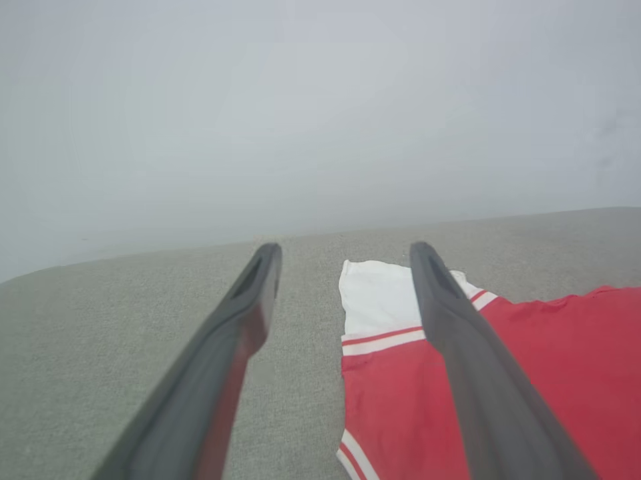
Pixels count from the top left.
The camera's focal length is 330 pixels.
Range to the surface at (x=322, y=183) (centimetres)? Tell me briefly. Seen from the camera, the surface at (x=322, y=183) lies at a depth of 63.2 centimetres.
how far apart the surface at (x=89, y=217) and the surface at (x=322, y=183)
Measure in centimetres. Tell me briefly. The distance from the surface at (x=89, y=217) to the surface at (x=322, y=183) is 42.5 centimetres.
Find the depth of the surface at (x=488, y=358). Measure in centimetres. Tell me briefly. The surface at (x=488, y=358) sits 6.2 centimetres from the camera.
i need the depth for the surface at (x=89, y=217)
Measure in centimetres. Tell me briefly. From the viewpoint of this photo, the surface at (x=89, y=217) is 63.0 centimetres away.
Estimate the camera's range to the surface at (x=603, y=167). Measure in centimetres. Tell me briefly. The range from the camera to the surface at (x=603, y=167) is 68.5 centimetres.
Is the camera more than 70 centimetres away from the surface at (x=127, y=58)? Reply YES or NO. NO.
